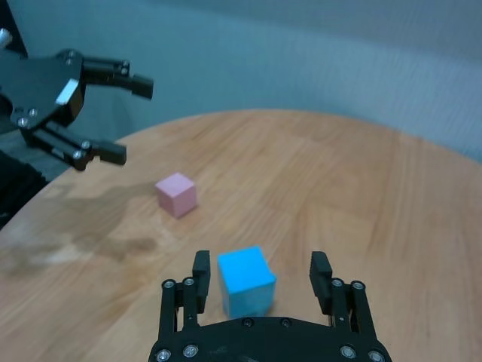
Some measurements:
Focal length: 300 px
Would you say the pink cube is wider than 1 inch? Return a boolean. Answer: true
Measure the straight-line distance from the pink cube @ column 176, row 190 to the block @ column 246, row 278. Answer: 5.6 inches
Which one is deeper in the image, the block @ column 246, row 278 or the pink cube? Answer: the pink cube
